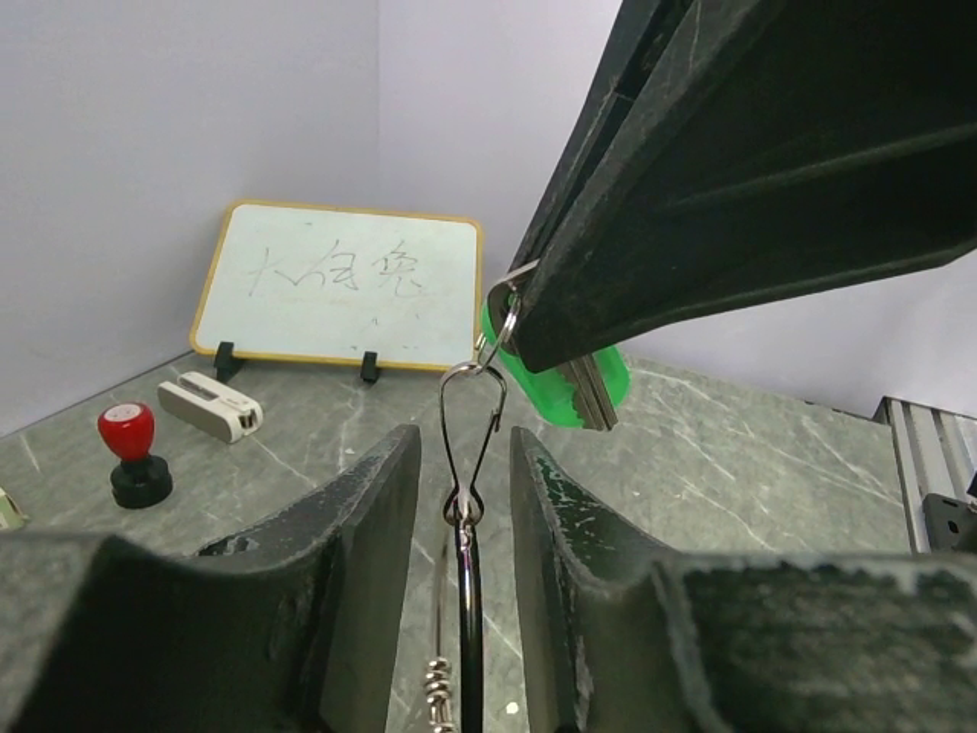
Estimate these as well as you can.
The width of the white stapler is 44 millimeters.
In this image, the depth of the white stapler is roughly 530 millimeters.
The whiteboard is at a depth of 660 millimeters.
